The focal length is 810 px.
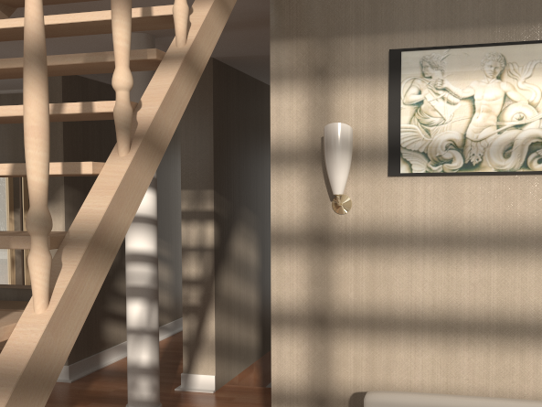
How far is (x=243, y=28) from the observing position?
481cm

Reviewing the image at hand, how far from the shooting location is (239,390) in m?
5.85

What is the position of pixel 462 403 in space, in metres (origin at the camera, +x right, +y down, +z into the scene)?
(0.65, 0.68, 2.77)

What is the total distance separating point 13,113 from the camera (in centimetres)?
224

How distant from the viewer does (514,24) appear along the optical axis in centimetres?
312

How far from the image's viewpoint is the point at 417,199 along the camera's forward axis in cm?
322

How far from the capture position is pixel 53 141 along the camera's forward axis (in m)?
6.11

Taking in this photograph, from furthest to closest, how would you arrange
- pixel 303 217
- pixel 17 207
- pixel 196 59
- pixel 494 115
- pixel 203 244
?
pixel 17 207
pixel 203 244
pixel 303 217
pixel 494 115
pixel 196 59

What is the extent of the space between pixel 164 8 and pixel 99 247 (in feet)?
3.37

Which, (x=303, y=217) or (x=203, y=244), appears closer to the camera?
(x=303, y=217)

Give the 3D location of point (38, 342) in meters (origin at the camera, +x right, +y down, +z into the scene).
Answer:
(-0.46, 0.27, 1.57)

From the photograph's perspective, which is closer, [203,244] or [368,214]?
[368,214]

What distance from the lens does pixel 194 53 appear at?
246 cm

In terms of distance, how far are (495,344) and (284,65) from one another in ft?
4.52

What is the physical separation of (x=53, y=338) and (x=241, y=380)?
16.4ft

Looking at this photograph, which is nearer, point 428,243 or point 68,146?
point 428,243

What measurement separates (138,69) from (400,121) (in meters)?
1.13

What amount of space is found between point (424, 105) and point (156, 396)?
2.69 m

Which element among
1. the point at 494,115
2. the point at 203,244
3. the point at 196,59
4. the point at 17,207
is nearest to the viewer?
the point at 196,59

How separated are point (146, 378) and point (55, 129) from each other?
7.28 ft

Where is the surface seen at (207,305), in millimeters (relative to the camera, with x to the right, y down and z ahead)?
(-464, 736, 5831)

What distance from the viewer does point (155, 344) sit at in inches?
194

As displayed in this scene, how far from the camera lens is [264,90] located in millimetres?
7182
